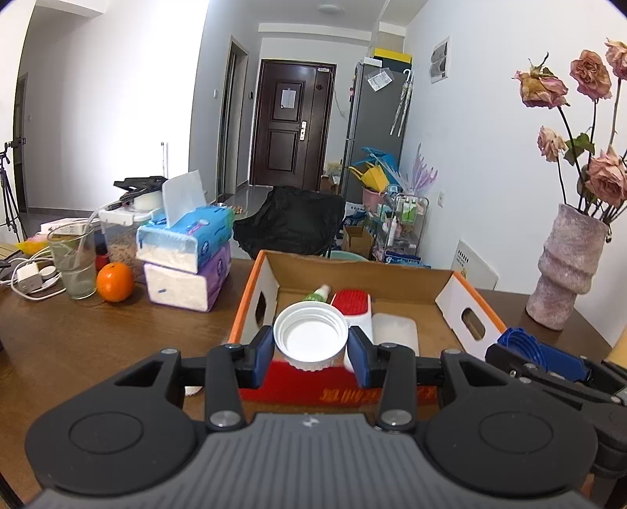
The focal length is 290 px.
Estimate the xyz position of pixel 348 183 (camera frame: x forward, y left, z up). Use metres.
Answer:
(2.899, -0.371, 0.794)

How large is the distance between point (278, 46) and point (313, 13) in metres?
0.931

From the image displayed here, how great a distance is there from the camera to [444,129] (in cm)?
170.7

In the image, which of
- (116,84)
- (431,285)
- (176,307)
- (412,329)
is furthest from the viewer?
(116,84)

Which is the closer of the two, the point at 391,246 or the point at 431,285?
the point at 431,285

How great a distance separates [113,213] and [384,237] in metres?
1.895

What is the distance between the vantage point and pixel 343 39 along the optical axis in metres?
3.496

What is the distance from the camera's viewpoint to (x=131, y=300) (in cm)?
39.1

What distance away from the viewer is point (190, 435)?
0.050m

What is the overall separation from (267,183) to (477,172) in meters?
3.787

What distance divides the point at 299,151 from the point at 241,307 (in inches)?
175.86

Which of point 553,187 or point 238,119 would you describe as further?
point 238,119

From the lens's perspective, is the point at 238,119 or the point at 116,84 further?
the point at 238,119

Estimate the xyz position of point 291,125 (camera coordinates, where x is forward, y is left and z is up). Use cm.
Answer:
(422.4, 31.7, 212.8)

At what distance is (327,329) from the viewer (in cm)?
15.0

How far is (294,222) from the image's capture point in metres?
1.705

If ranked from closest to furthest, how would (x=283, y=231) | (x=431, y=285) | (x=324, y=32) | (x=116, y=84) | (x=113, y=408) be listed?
1. (x=113, y=408)
2. (x=431, y=285)
3. (x=283, y=231)
4. (x=116, y=84)
5. (x=324, y=32)

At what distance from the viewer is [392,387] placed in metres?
0.074

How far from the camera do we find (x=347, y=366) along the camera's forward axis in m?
0.240

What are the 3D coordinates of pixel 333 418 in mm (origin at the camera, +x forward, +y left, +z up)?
(60, -5, -35)

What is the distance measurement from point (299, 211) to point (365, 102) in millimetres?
1651

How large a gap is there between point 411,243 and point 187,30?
269.2 cm

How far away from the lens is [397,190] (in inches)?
85.43
